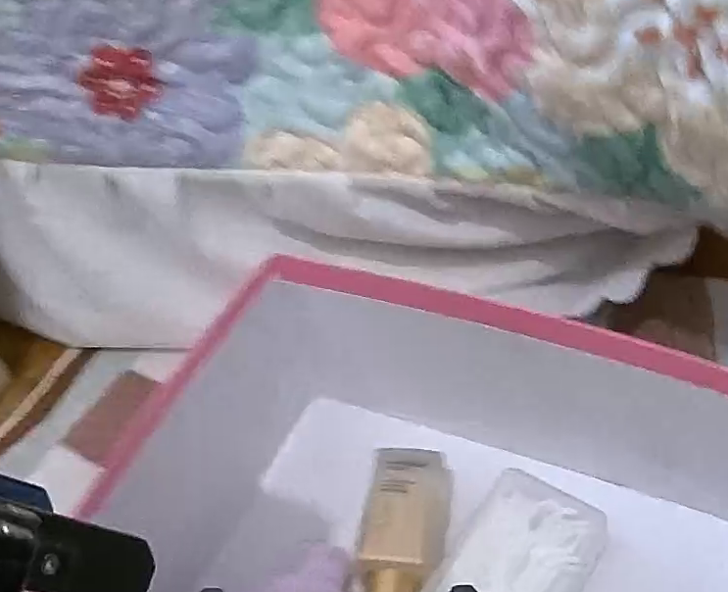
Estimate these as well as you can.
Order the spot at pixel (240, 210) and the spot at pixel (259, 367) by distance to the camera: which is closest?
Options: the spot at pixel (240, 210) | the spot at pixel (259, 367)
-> the spot at pixel (259, 367)
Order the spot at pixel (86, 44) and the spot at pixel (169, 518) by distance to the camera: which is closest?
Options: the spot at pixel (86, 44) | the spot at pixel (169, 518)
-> the spot at pixel (169, 518)
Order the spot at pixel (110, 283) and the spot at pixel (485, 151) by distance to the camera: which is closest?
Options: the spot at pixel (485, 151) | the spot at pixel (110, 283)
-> the spot at pixel (485, 151)
